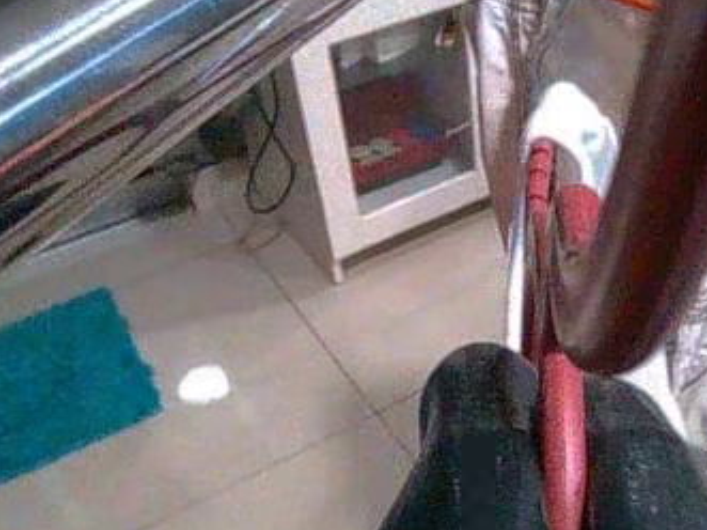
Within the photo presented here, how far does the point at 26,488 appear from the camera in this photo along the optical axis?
1120mm

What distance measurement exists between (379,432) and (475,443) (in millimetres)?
1065

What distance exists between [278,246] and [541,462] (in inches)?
53.04

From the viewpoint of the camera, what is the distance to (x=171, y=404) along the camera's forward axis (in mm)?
1193

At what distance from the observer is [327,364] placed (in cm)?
121.3

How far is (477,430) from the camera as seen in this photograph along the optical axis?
0.072m

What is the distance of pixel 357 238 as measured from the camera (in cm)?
135.9

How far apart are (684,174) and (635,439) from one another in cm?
2.2

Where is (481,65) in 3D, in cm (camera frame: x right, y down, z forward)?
(7.0, -10.8, 47.0)

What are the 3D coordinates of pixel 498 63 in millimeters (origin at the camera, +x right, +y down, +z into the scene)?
(78, -108, 462)

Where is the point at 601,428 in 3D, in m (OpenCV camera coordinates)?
(0.021, 0.014, 0.073)

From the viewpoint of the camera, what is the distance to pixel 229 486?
1084mm

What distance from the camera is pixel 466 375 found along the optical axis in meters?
0.082

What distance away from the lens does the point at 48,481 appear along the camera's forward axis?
3.681ft

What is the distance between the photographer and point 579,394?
0.076 m
